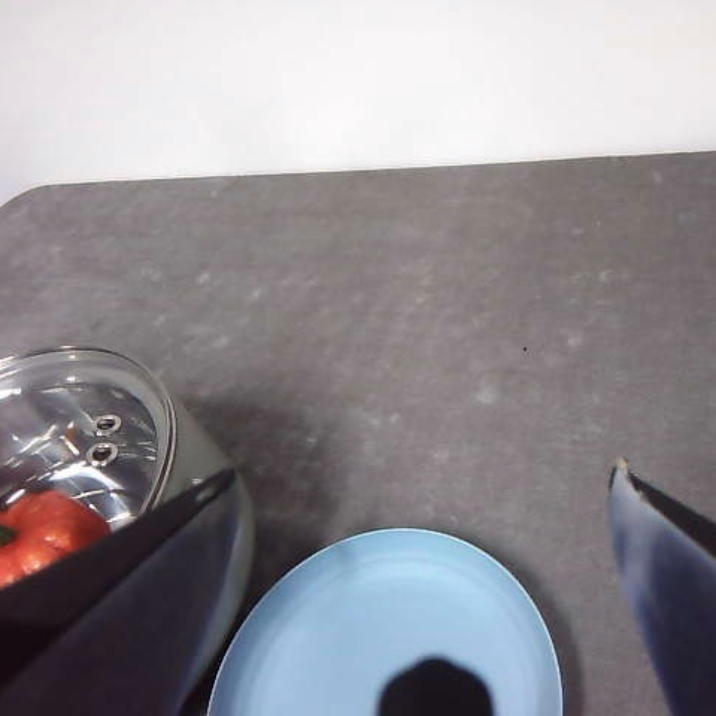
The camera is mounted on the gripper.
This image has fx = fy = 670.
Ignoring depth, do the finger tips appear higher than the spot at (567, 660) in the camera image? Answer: Yes
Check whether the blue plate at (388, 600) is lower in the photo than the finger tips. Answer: Yes
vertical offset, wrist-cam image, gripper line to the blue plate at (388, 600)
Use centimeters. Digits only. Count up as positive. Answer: -22.8
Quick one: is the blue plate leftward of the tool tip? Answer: Yes
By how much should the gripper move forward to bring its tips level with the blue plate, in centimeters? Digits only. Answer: 22.8
